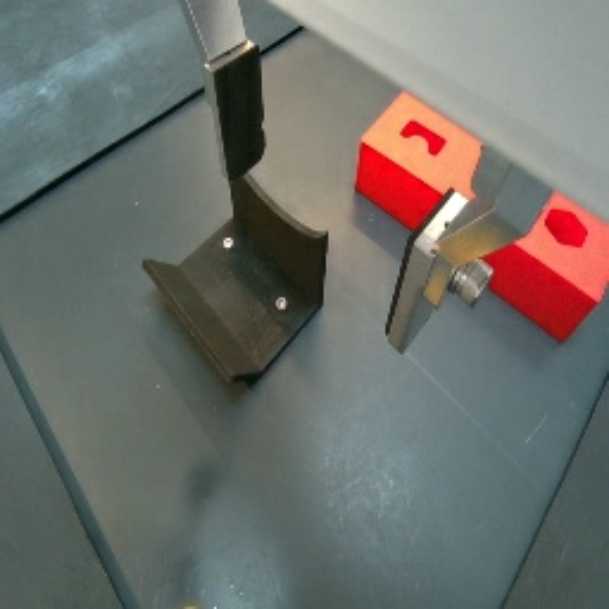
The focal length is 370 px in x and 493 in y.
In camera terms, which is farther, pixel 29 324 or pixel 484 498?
pixel 29 324

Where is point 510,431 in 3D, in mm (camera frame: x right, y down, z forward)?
(170, 76, 294)

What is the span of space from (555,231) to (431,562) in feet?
0.82

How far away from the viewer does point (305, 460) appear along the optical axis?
28.5 cm

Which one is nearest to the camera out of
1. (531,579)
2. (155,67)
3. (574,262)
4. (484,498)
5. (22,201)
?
(531,579)

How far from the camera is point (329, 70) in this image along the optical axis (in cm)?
51.0

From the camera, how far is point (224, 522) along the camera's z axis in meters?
0.27

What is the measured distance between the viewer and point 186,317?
0.30 meters

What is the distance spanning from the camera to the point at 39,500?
249mm

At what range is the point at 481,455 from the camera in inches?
11.27

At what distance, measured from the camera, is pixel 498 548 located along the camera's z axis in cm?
25.9

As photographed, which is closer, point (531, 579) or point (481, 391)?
point (531, 579)

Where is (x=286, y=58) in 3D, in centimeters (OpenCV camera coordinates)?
(-1.5, -26.2, 52.4)

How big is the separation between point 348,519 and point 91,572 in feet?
0.57

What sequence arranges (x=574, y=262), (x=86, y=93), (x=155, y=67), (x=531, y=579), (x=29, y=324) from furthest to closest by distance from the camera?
(x=155, y=67)
(x=86, y=93)
(x=29, y=324)
(x=574, y=262)
(x=531, y=579)

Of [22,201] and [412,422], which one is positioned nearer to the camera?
[412,422]

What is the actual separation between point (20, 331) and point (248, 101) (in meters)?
0.30

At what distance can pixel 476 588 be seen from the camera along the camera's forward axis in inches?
9.77

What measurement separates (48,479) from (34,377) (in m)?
0.08

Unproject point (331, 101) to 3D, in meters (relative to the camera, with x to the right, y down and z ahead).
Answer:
(0.045, -0.198, 0.480)

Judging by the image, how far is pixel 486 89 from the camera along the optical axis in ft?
0.21

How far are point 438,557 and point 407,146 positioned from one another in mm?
272

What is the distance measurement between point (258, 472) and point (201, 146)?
298mm
